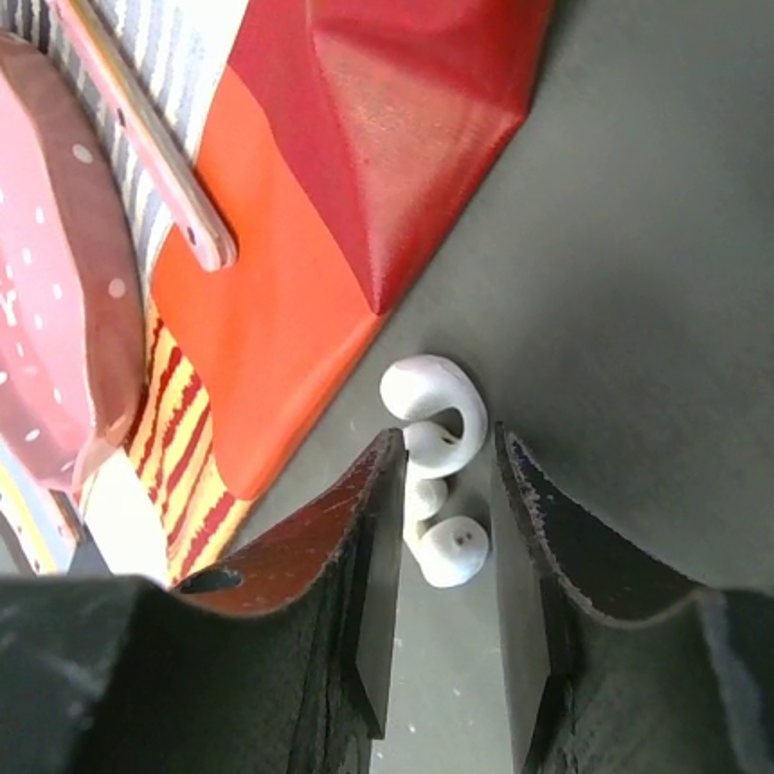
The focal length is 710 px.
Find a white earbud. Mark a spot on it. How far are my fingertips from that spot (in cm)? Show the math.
Where the fingertips would meet: pixel (450, 443), depth ≈ 14.9 cm
White earbud: pixel (425, 386), depth ≈ 15.2 cm
Ahead = object depth − fingertip depth = 15.2 − 14.9 = 0.3 cm
Right of the fingertips ≈ -0.5 cm
Down from the fingertips ≈ -1.2 cm
Straight-line distance = √(ahead² + right² + down²) = √(0.3² + (-0.5)² + (-1.2)²) = 1.3 cm
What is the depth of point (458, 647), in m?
0.179
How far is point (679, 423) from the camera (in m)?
0.123
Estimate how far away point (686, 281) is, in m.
0.116
